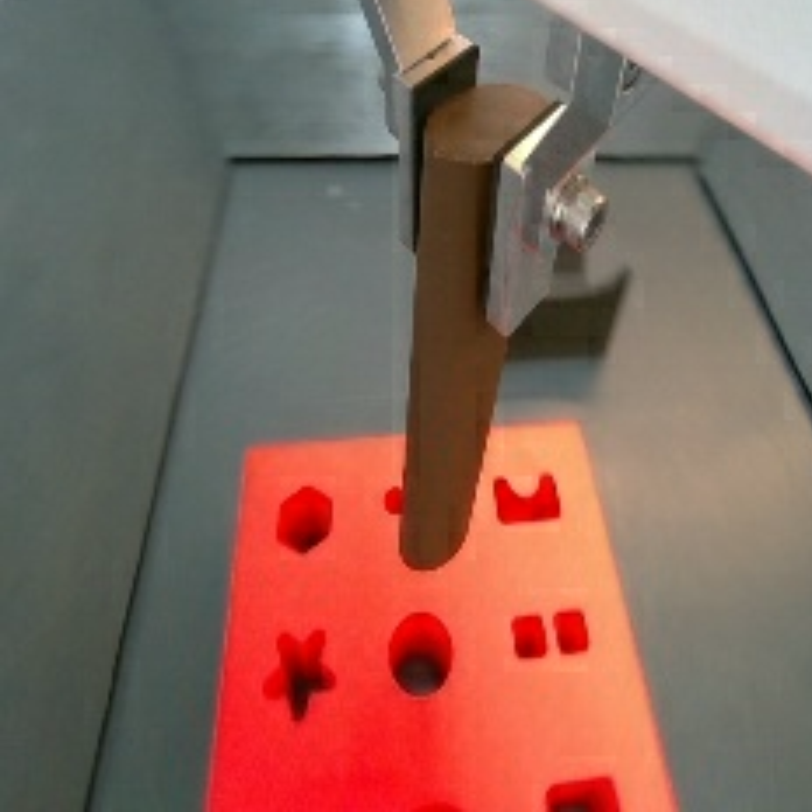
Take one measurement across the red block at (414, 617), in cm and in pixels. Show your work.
Actual span ≈ 22.5 cm
Endpoints: (232, 617), (624, 617)
Span in the image = 624 − 232 = 392 px
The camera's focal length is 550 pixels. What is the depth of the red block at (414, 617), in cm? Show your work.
Distance from the camera = focal length × actual span ÷ span in the image = 550 × 22.5 ÷ 392 = 31.6 cm
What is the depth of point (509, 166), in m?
0.114
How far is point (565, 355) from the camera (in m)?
0.483
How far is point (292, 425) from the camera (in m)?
0.436
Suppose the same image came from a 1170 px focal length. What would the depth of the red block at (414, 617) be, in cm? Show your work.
Distance from the camera = focal length × actual span ÷ span in the image = 1170 × 22.5 ÷ 392 = 67.2 cm
